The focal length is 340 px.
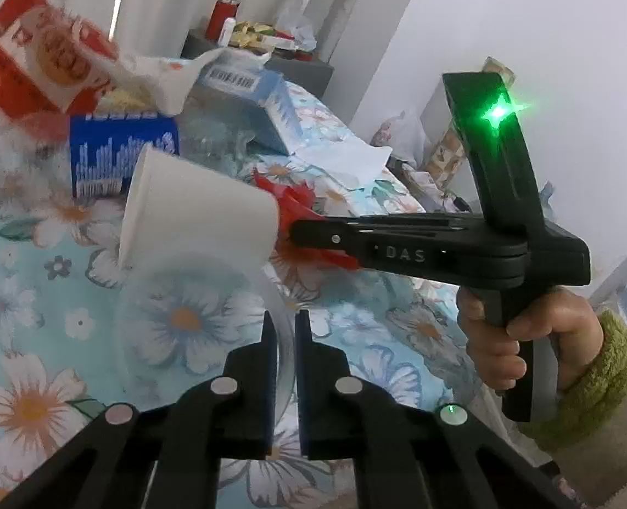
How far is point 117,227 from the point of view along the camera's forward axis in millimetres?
190

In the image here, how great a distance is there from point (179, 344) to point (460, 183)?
1.744m

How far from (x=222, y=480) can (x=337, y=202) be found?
9.99 inches

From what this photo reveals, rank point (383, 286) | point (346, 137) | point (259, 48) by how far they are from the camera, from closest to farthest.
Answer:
point (383, 286) < point (346, 137) < point (259, 48)

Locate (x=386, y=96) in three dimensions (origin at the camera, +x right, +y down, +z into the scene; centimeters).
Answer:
(34.7, -72.4, 141.0)

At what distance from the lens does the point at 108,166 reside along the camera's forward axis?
7.14 inches

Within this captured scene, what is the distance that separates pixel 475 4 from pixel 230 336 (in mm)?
1860

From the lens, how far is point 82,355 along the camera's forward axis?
0.430ft

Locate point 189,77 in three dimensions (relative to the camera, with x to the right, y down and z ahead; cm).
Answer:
(-8.9, -12.9, 20.8)

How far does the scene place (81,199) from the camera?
19.2cm

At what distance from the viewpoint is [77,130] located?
0.163 meters

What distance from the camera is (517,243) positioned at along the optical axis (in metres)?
0.127

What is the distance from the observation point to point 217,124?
0.779ft

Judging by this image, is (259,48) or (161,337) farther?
(259,48)

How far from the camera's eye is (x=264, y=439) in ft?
0.223

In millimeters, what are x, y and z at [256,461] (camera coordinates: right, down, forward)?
(-25, 98, 136)

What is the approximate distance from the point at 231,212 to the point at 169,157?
44 mm

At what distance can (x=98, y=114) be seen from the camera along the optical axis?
177mm

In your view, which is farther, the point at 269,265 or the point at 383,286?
the point at 383,286

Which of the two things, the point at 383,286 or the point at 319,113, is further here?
the point at 319,113

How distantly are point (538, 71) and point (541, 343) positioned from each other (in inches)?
66.34

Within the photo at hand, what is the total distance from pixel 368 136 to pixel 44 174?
5.037ft

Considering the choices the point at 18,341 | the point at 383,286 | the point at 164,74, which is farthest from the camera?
the point at 383,286
